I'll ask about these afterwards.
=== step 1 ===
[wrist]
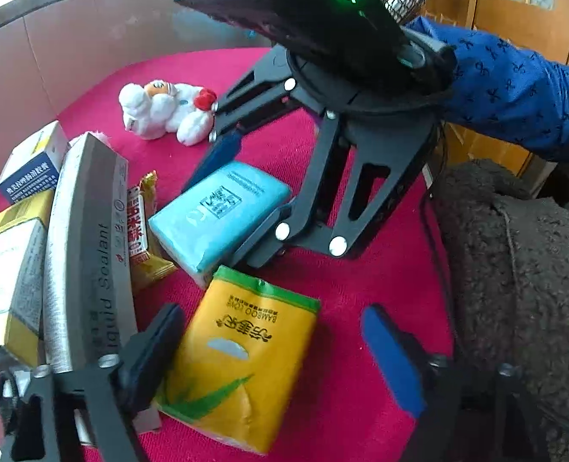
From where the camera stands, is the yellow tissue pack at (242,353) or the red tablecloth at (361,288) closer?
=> Of the two, the yellow tissue pack at (242,353) and the red tablecloth at (361,288), the one nearest the camera is the yellow tissue pack.
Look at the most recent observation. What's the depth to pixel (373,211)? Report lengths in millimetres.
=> Looking through the camera, pixel (373,211) is about 99 millimetres away.
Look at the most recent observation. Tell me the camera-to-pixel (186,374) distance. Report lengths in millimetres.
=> The z-distance from the camera to pixel (186,374) is 92 millimetres.
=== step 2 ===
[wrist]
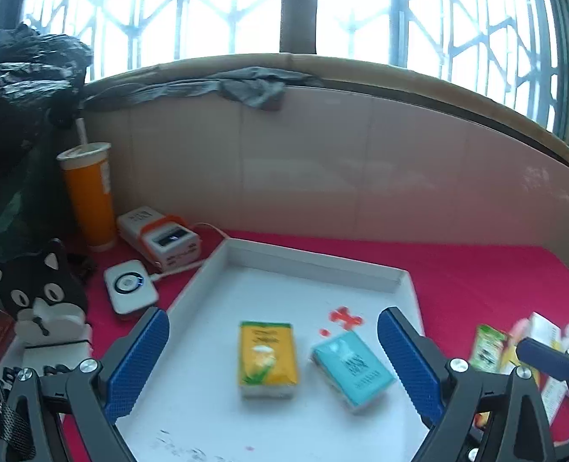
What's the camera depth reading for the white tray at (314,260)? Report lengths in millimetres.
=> The depth of the white tray at (314,260) is 342 millimetres.
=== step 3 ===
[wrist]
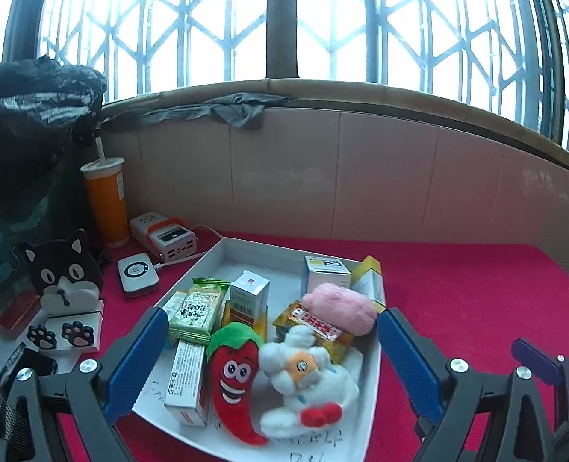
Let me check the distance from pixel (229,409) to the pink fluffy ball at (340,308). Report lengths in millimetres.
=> The distance separating pixel (229,409) and the pink fluffy ball at (340,308) is roughly 138 millimetres.
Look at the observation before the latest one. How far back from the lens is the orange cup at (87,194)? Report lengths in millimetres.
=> The camera is separated from the orange cup at (87,194) by 304 millimetres.
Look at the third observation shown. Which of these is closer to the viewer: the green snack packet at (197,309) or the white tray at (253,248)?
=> Between the white tray at (253,248) and the green snack packet at (197,309), the nearer to the camera turns out to be the green snack packet.
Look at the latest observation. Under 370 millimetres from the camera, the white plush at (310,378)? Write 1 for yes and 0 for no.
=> 1
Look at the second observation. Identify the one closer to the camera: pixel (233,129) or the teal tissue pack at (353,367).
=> Pixel (233,129) and the teal tissue pack at (353,367) differ in depth, and the closer of them is the teal tissue pack at (353,367).
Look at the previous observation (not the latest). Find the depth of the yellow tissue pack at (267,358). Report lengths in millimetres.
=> The yellow tissue pack at (267,358) lies at roughly 208 millimetres from the camera.
